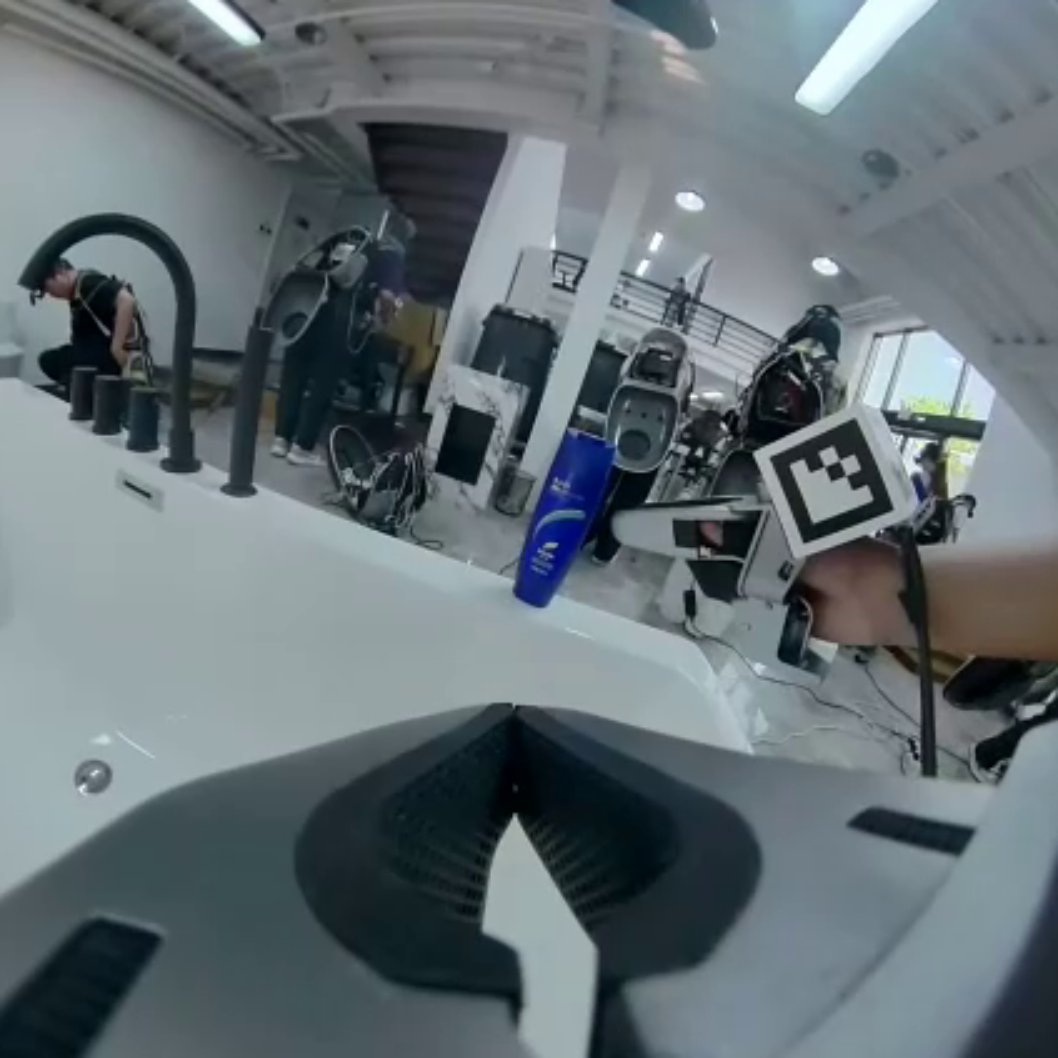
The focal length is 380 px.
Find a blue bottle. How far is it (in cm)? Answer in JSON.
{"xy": [579, 476], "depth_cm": 35.1}
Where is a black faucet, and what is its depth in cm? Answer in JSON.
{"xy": [178, 463], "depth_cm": 38.7}
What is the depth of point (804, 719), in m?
1.327
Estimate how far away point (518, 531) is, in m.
2.281
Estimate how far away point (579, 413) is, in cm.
251.8
